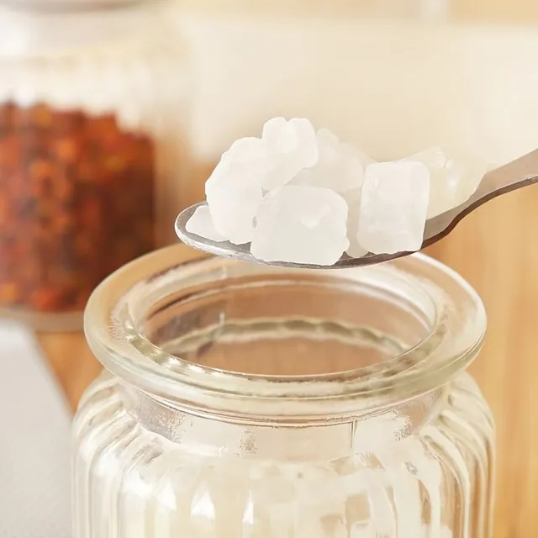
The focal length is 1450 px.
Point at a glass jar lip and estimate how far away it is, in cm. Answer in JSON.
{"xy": [276, 389], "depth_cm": 27.6}
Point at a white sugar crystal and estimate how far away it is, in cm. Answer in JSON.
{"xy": [237, 190], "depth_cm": 28.6}
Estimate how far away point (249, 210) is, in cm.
28.8
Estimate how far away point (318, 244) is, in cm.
28.5
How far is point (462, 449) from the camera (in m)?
0.307
